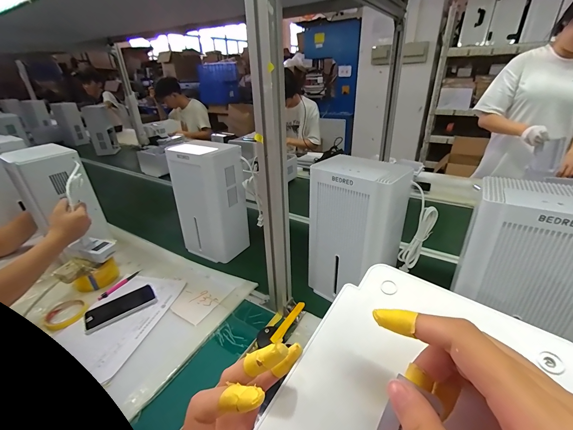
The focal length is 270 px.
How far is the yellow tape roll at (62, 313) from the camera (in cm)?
70.1
